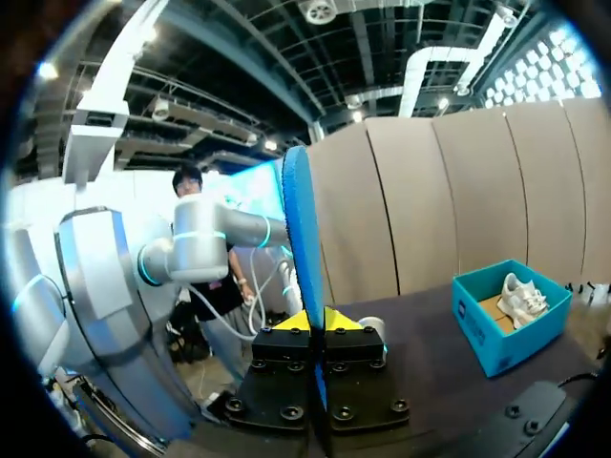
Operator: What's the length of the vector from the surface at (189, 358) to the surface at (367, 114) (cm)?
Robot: 667.3
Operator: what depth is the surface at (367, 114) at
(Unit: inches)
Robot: 198.7
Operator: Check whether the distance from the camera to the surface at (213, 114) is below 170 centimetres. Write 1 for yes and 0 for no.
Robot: 0
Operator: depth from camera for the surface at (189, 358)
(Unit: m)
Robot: 1.611
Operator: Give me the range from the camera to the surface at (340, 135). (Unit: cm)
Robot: 158.3
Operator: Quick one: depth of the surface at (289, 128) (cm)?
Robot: 550.7
